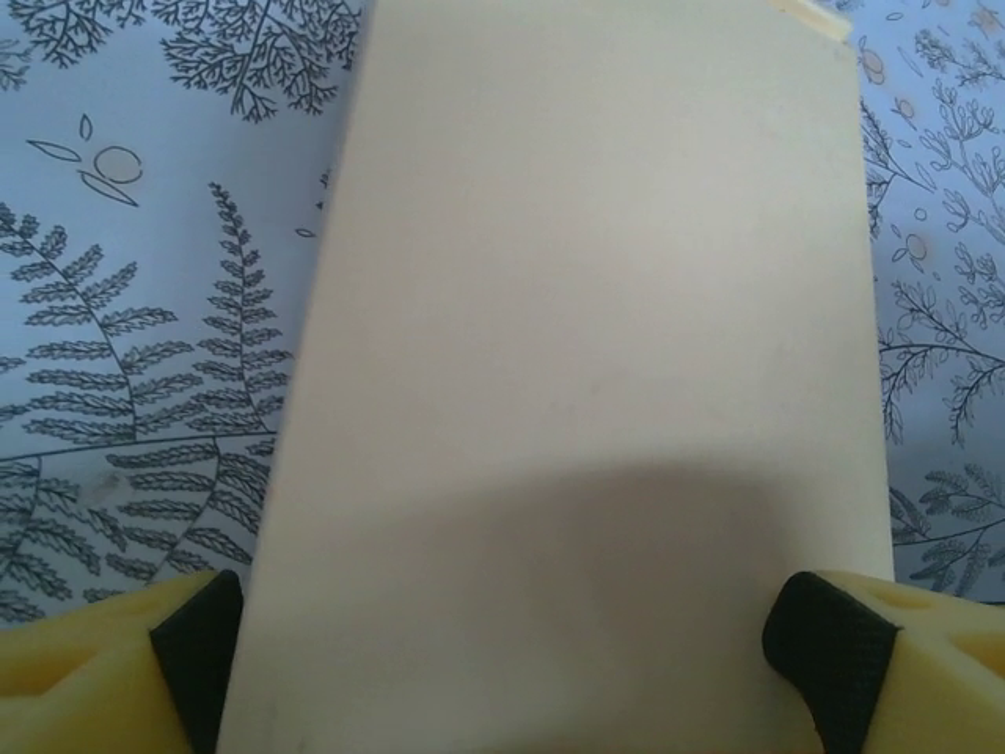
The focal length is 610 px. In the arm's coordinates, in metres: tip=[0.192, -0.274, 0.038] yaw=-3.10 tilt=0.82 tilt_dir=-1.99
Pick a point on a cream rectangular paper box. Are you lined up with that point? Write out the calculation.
Cream rectangular paper box: at (584, 409)
Where the gripper would land if lowered straight down: (519, 601)
Gap right in the picture ≈ 0.005 m
Gap up in the picture ≈ 0.028 m
Picture right, in the arm's axes = (cos(yaw), sin(yaw)) = (cos(-3.10), sin(-3.10)) = (-0.999, -0.042)
Picture up, in the arm's axes = (-sin(yaw), cos(yaw)) = (0.042, -0.999)
Move = gap right * picture right + gap up * picture up = 0.005 * (-0.999, -0.042) + 0.028 * (0.042, -0.999) = (-0.004, -0.028) m
Goal = tip + move = (0.192, -0.274) + (-0.004, -0.028) = (0.188, -0.302) m
Distance to move = sqrt((-0.004)^2 + (-0.028)^2) = 0.028 m
Lined up (within 0.02 m)? 0.028 >= 0.02, so no
